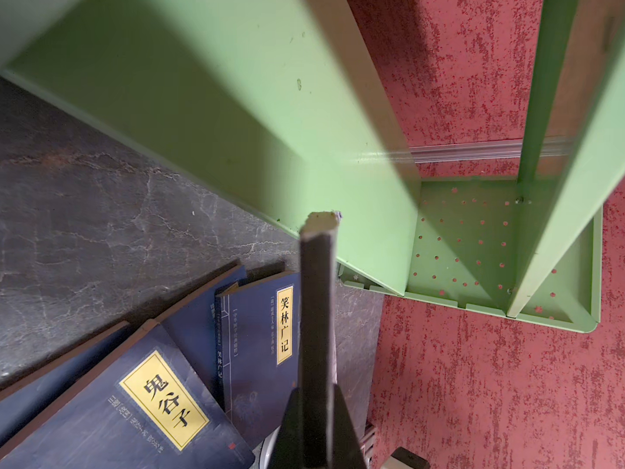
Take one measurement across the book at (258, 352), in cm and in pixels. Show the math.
Actual size ≈ 18.6 cm
Edges: (258, 281), (258, 444)
Size in pixels = 444 - 281 = 163 px
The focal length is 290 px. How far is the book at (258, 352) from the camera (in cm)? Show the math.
Distance from the camera = focal length · actual size / size in pixels = 290 · 18.6 / 163 = 33.1 cm
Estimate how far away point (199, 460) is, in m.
0.27
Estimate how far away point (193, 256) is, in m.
0.29
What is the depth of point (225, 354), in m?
0.30
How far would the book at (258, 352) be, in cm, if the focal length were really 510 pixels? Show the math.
Distance from the camera = focal length · actual size / size in pixels = 510 · 18.6 / 163 = 58.2 cm
